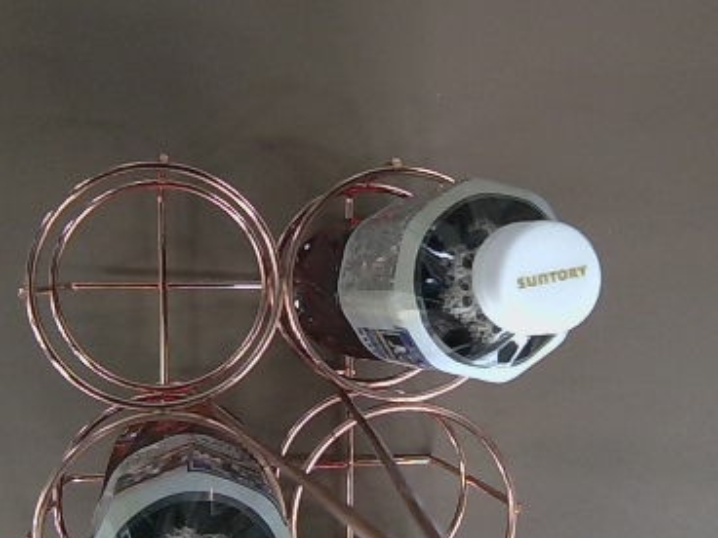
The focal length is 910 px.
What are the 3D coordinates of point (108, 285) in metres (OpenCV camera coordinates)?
(-0.119, 0.008, 0.435)

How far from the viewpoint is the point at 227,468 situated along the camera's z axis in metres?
0.293

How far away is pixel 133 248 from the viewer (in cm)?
44.0

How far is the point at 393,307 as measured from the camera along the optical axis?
28.2 cm

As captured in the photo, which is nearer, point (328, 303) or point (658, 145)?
point (328, 303)

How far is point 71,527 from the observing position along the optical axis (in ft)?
1.423

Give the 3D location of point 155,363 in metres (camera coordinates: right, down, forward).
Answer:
(-0.099, 0.046, 0.439)

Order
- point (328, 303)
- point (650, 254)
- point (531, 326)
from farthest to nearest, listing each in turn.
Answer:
point (650, 254) → point (328, 303) → point (531, 326)

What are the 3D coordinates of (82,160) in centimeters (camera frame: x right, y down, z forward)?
(-13.1, -5.1, 43.8)

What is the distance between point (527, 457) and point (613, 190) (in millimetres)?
143

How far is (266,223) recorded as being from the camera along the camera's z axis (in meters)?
0.445

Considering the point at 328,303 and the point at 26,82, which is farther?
the point at 26,82

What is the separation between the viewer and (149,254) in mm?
440

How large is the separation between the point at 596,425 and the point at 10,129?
1.054 feet

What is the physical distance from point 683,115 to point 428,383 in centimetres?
18.9

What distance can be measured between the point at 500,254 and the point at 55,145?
0.273m

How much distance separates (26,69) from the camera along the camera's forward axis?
437 mm

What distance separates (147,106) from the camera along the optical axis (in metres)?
0.442

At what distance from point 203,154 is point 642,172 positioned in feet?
0.722

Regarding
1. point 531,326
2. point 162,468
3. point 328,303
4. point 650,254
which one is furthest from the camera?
point 650,254

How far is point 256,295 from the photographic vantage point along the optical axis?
1.458 feet

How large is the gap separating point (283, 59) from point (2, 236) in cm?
15.9
